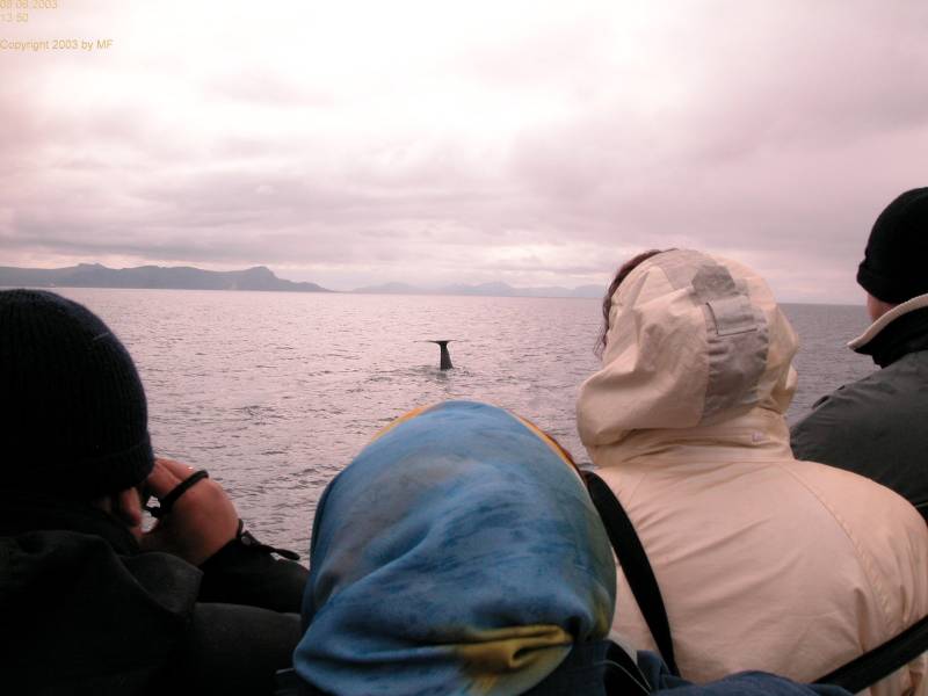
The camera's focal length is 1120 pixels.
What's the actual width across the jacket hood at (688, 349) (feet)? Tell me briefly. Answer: Somewhere near 0.9 ft.
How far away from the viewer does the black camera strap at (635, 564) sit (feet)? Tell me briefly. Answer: I'd say 4.2 ft.
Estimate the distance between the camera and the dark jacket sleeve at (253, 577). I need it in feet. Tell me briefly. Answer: 4.3 ft from the camera.
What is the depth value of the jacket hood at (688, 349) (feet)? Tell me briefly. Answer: 4.2 ft.
